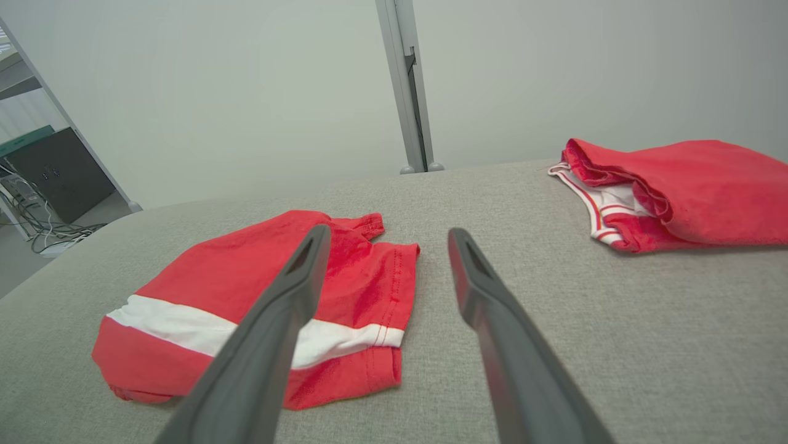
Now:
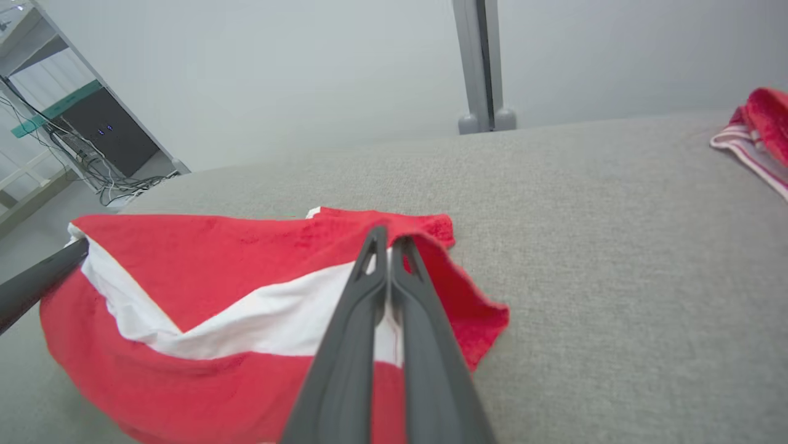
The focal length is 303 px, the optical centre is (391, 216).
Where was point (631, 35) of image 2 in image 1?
[518, 111]
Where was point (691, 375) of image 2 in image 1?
[513, 284]
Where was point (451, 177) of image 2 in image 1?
[386, 197]
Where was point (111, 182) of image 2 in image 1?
[48, 229]
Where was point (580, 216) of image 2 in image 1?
[464, 214]
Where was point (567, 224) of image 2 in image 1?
[455, 218]
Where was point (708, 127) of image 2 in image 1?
[550, 165]
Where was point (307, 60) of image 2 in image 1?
[275, 118]
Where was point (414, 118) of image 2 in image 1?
[364, 167]
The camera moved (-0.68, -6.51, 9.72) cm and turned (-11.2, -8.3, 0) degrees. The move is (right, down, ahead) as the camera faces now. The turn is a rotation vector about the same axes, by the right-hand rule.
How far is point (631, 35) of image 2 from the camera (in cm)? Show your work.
In image 1: (518, 111)
Lens distortion: too large to triangulate
Depth by eye ~ 43.8 cm
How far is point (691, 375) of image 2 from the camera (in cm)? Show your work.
In image 1: (513, 284)
Lens distortion: too large to triangulate
Depth by eye ~ 12.9 cm
